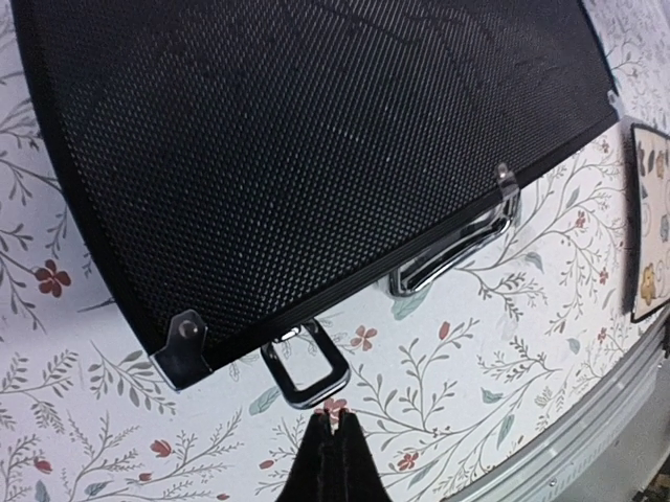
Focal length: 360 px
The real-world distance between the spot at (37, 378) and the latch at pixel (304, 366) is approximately 14.6 cm.
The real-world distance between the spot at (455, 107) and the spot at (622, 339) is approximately 36.5 cm.
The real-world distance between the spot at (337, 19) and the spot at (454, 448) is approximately 27.0 cm.
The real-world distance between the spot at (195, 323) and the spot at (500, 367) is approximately 21.8 cm.
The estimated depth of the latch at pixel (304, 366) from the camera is 17.9 cm.
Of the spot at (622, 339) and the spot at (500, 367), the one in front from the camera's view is the spot at (500, 367).
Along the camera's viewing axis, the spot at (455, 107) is 12.6 cm out.
